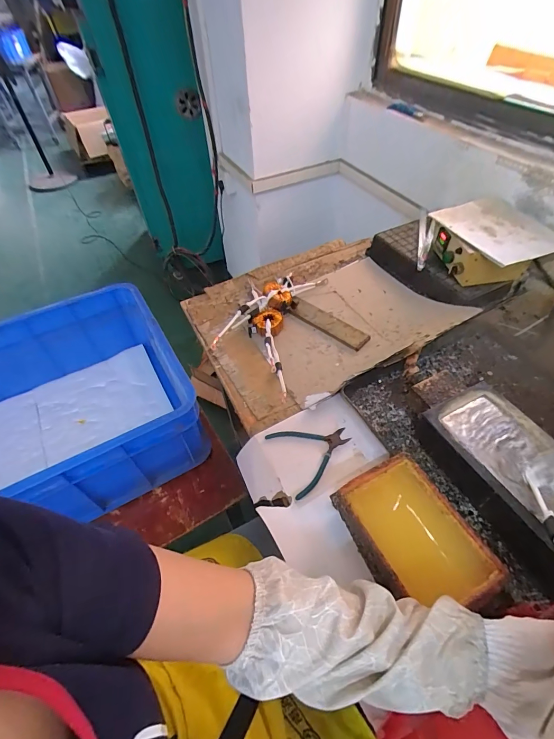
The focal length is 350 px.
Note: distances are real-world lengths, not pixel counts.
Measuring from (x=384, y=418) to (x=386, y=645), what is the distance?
0.398m

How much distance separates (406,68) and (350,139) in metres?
0.245

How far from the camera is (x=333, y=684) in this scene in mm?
301

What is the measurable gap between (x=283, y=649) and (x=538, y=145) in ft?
3.737

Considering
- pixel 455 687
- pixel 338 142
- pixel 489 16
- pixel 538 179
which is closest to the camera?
pixel 455 687

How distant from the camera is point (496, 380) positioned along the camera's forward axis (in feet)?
2.287

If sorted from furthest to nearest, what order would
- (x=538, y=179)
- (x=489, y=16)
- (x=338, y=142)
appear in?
(x=338, y=142) → (x=489, y=16) → (x=538, y=179)

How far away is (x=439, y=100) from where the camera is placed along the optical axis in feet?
3.365

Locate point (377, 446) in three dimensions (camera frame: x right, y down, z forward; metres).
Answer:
(0.178, 0.136, 0.607)

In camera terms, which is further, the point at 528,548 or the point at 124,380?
the point at 124,380

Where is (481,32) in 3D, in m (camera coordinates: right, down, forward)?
(0.531, -0.870, 0.913)

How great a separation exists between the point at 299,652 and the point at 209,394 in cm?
136.1

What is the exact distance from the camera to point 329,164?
1.369 meters

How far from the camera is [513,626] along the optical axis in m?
0.320

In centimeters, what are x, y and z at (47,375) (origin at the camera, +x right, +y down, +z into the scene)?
(-56.0, 1.6, 86.5)

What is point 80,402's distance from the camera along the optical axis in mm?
847

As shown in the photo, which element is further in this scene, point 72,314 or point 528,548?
point 72,314

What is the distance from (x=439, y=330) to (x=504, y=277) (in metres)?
0.243

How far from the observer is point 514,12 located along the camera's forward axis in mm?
863

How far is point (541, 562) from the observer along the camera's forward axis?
1.548 feet

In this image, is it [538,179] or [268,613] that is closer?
[268,613]

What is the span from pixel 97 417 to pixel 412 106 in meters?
1.273

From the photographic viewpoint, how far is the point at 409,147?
111.7 cm
